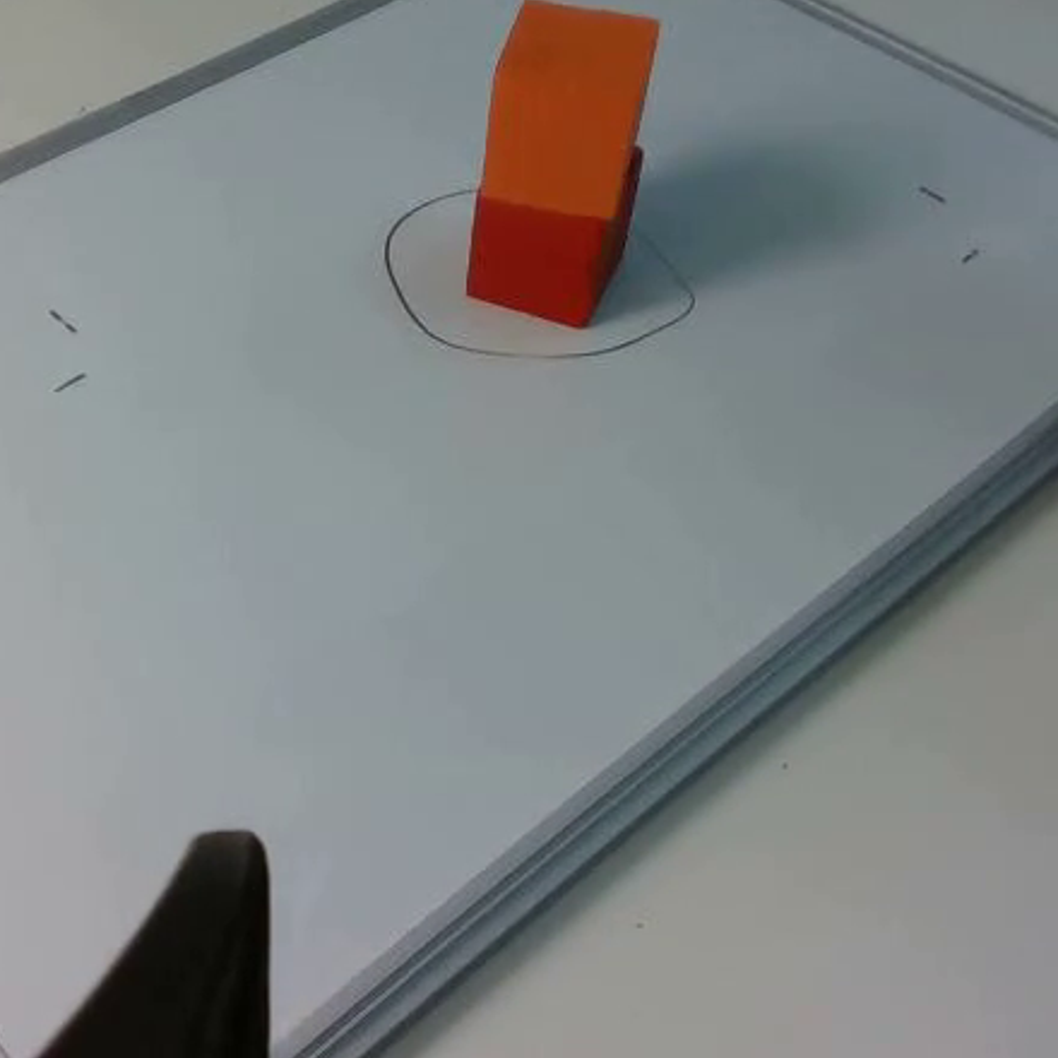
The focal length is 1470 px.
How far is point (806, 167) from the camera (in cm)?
63.5
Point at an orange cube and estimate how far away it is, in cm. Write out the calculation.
Pixel: (575, 66)
Opposite edges: (539, 315), (584, 11)
Apparent size = √((584 - 539)² + (315 - 11)²) = 307 px
Physical size ≈ 11.0 cm
Distance = focal length × physical size / apparent size = 1470 × 11.0 / 307 = 52.7 cm
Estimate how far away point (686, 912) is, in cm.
41.4
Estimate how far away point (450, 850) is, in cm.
42.3
